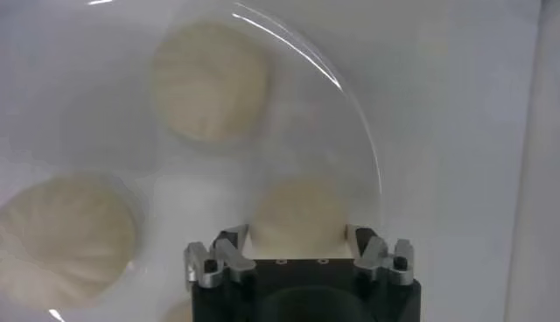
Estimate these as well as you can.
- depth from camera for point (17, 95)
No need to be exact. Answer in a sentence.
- Point (17, 95) is at a depth of 0.22 m.
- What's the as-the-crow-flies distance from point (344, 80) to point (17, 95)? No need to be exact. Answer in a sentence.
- The Euclidean distance from point (344, 80) to point (17, 95) measures 0.26 m.
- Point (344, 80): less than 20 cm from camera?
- No
